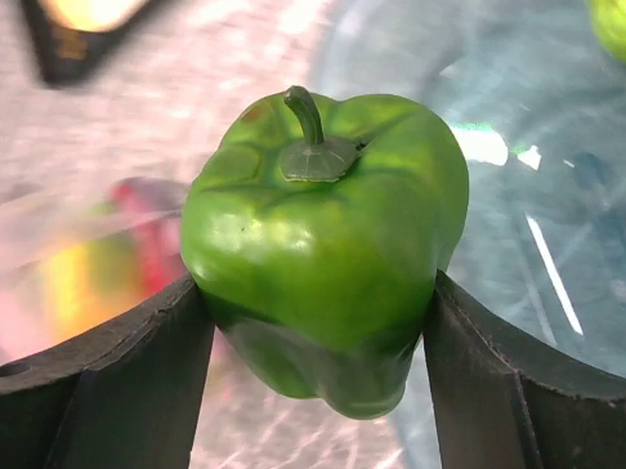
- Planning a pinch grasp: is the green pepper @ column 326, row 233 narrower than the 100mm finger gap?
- yes
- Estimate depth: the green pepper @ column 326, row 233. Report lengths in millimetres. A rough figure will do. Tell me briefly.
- It's about 108mm away.
